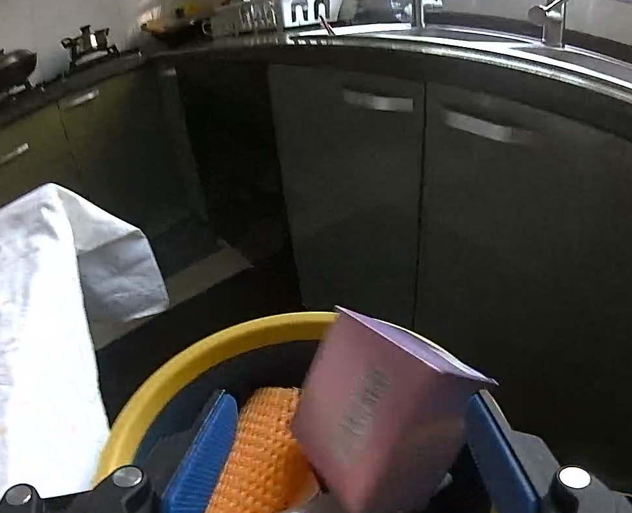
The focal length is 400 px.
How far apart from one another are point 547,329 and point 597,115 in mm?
288

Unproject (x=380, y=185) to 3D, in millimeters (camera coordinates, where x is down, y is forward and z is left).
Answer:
(-115, 631, -102)

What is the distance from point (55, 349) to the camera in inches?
9.15

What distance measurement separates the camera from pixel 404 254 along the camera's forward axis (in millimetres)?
656

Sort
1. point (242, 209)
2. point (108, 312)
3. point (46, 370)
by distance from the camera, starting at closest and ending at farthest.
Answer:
point (46, 370), point (108, 312), point (242, 209)

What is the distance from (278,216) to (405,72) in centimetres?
57.6

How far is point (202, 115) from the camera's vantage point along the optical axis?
112.8cm

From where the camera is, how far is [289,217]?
3.104 feet

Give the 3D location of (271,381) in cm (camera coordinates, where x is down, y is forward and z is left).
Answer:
(8.7, 27.3, 3.2)

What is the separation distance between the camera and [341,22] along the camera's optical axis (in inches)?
43.36

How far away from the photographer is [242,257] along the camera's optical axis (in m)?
1.41

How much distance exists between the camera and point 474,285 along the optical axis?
0.55 metres

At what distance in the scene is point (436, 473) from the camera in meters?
0.17

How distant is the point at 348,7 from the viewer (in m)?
1.10

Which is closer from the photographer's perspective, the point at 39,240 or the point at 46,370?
the point at 46,370

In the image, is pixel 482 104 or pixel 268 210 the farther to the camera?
pixel 268 210

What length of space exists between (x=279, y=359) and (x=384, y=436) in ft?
0.43

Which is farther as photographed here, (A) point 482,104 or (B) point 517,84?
(A) point 482,104

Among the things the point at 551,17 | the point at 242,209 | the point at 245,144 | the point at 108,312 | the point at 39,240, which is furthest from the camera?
the point at 242,209

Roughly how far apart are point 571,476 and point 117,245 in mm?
505

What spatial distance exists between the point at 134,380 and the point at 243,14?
1.20 metres

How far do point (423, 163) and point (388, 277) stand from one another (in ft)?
0.84

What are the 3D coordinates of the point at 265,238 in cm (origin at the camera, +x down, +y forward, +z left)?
(-5.3, 114.4, 14.4)
